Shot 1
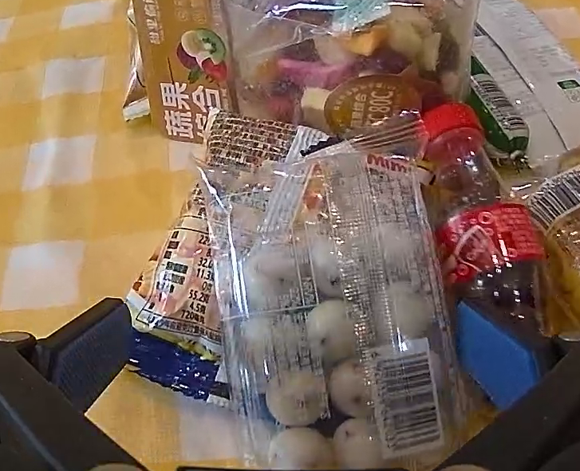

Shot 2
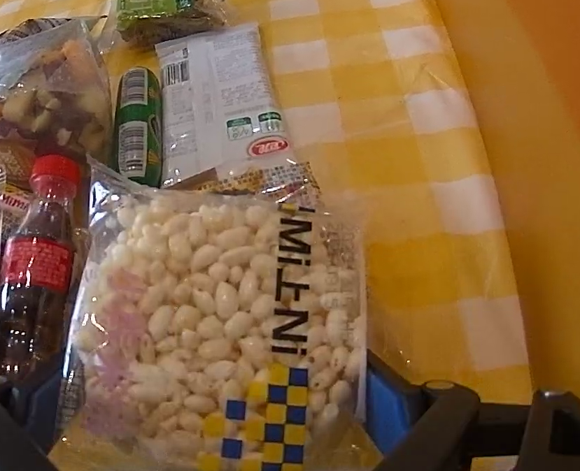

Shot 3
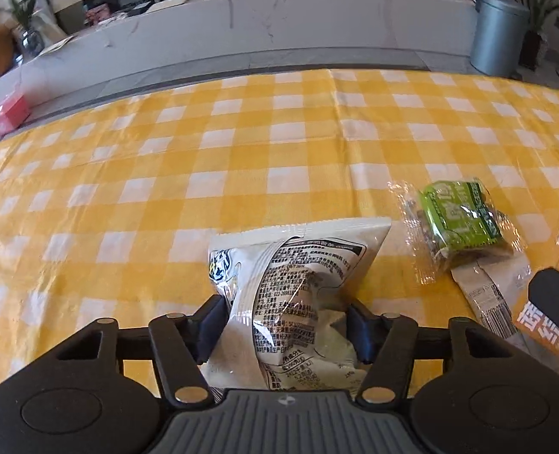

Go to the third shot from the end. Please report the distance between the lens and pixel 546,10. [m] approximately 0.277 meters
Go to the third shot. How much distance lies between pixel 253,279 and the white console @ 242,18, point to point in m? approximately 1.409 meters
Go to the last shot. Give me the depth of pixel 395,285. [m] approximately 0.173 meters
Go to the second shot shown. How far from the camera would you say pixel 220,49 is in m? approximately 0.269 meters
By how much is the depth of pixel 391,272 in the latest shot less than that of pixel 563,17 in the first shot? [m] 0.093 meters
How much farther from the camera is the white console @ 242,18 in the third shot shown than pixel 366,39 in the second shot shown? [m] 0.896 meters
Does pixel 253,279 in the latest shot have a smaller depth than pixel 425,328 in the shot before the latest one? yep
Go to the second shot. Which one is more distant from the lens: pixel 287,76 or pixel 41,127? pixel 287,76
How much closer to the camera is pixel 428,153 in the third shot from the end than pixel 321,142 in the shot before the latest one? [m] 0.055 meters
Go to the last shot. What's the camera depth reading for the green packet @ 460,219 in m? approximately 0.163 meters
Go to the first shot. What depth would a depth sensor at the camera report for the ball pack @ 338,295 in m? approximately 0.147 meters
